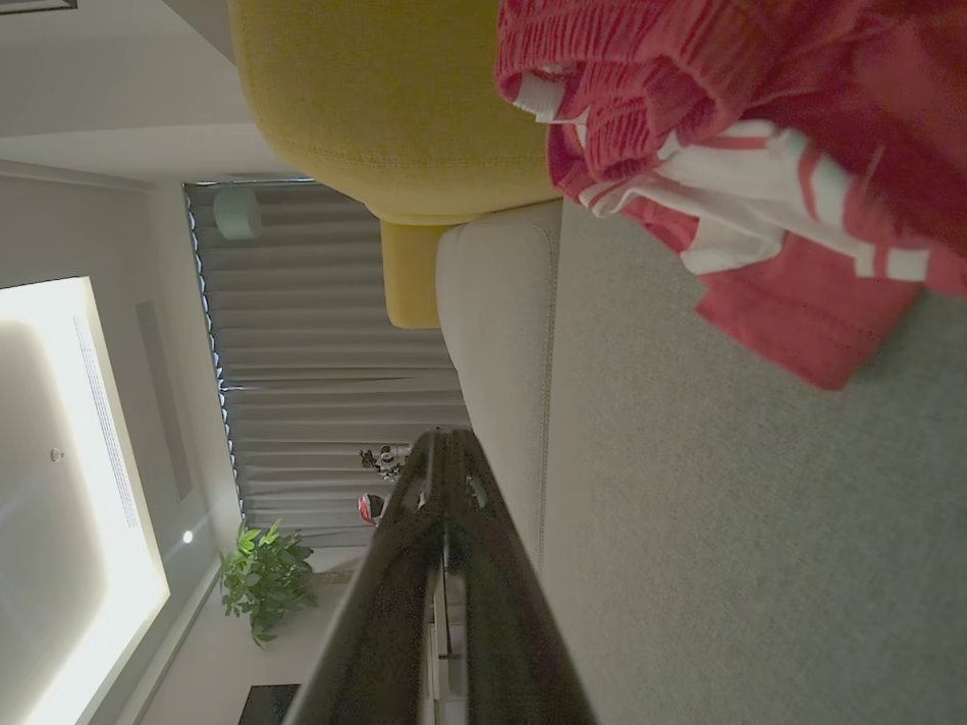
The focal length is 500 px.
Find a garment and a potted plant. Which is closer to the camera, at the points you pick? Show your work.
Garment: pixel (936, 98), depth: about 8.6 cm
Potted plant: pixel (262, 576), depth: about 355.3 cm
Comparison: 8.6 < 355.3
Closer: garment
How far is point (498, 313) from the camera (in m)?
0.77
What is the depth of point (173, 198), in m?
3.48
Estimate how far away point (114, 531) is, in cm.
310.7
